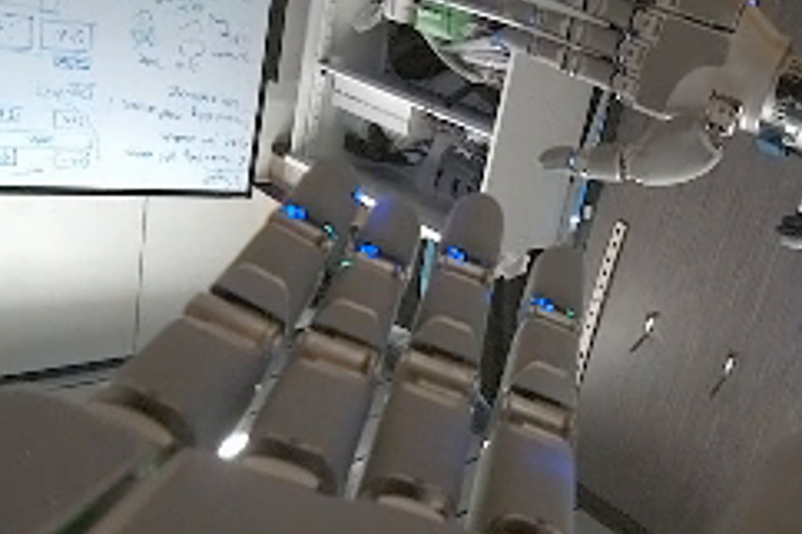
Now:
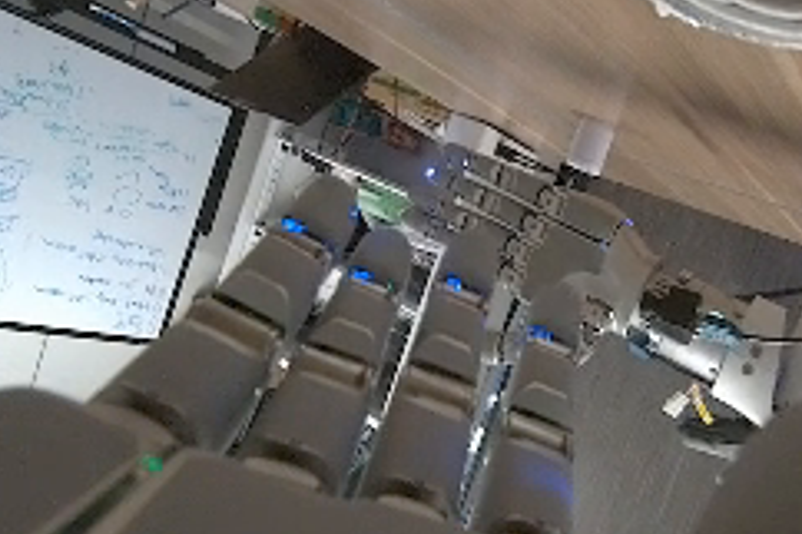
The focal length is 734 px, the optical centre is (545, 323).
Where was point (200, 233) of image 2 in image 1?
[269, 79]
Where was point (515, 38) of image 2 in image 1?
out of view
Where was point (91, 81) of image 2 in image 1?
out of view
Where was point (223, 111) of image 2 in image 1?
out of view
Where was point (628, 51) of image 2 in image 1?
out of view
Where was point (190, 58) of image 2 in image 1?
out of view
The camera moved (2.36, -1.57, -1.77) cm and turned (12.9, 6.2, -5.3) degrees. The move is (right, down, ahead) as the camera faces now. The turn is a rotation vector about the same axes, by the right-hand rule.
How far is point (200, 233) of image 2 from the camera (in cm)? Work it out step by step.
Same point in image 1: (269, 79)
Lens distortion: small, but non-square pixels can throw off triangulation
Depth ≈ 238.8 cm
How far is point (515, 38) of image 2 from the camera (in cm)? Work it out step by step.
Same point in image 1: out of view, so can't triangulate
Depth ≈ 52.8 cm
